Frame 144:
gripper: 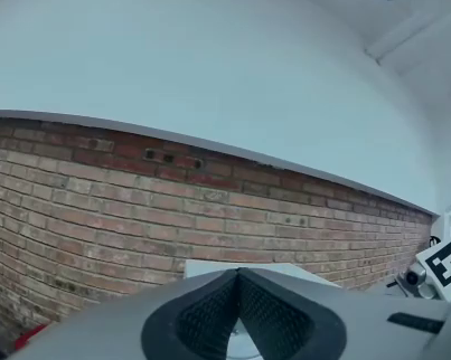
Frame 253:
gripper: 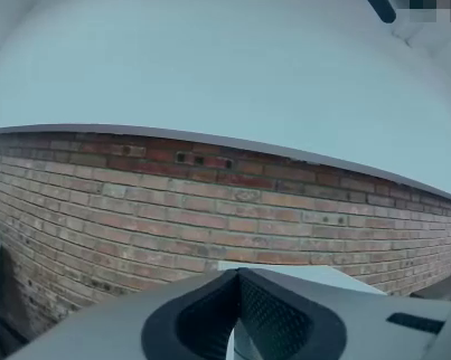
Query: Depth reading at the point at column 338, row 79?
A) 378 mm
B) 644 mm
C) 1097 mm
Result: B)
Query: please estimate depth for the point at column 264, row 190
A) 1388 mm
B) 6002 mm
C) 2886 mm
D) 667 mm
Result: D)
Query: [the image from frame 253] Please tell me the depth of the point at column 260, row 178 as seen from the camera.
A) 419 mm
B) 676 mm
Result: B)
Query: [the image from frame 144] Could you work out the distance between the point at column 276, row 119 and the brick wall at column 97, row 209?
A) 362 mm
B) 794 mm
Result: B)
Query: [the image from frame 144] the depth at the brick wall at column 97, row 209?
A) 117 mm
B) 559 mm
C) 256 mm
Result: B)
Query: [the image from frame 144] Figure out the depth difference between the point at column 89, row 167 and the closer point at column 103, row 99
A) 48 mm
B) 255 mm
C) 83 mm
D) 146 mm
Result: C)
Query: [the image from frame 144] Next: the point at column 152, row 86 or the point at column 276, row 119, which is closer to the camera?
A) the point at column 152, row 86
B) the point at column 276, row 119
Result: A)
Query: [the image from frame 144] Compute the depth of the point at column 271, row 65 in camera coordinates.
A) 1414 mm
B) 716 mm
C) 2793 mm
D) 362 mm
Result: B)
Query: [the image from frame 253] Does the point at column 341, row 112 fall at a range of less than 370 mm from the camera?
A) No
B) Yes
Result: A)
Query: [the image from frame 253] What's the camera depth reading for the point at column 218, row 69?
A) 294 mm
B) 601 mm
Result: B)
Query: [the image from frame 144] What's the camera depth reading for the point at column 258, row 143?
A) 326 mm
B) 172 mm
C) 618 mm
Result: C)
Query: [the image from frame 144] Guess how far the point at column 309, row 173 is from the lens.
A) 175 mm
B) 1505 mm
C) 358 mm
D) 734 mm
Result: D)
